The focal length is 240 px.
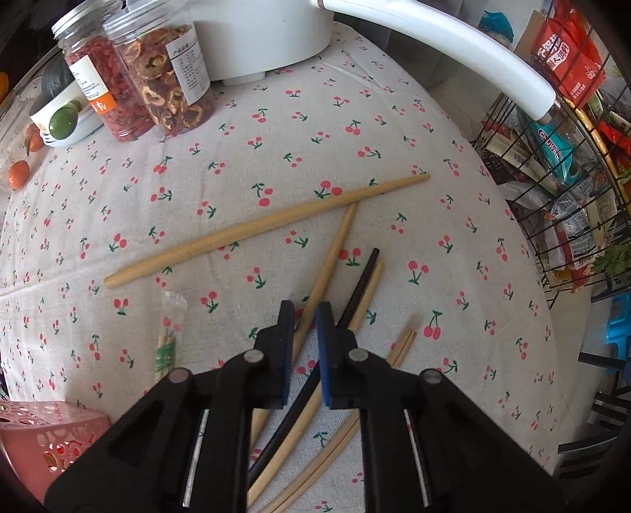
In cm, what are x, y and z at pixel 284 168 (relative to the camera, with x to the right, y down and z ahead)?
(-1.3, -5.3, 15.4)

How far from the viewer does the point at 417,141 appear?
0.170m

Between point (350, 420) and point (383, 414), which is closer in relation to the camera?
point (383, 414)

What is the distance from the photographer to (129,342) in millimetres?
113

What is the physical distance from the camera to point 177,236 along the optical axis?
13.6 cm

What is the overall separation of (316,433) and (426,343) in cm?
7.9

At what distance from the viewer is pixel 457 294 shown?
0.423ft

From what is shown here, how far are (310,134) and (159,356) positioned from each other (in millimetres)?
178

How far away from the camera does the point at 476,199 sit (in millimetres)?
152

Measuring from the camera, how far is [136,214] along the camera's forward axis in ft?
0.459

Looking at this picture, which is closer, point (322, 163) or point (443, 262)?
point (443, 262)

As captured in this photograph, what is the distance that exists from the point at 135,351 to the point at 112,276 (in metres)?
0.051

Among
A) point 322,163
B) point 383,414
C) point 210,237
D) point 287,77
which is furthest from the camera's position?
point 287,77

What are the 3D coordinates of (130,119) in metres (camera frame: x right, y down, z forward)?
(-0.150, -0.110, 0.146)

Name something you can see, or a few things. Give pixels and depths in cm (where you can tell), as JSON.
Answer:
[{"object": "chopsticks", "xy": [268, 225], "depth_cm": 14.0}, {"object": "pot handle", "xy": [453, 51]}, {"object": "soft cloth tablecloth", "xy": [276, 130], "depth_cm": 16.6}, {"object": "pink basket", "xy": [43, 431]}]

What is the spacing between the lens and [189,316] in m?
0.121

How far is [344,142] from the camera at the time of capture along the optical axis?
0.164m

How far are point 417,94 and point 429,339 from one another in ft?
0.747
